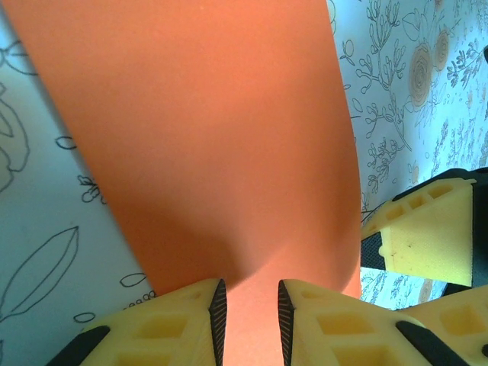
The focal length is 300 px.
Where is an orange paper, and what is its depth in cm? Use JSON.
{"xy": [202, 108], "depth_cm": 7.9}
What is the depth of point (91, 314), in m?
0.070
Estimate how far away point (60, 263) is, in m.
0.064
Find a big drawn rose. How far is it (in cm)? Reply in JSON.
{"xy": [421, 66], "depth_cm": 18.5}
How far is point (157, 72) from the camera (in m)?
0.069
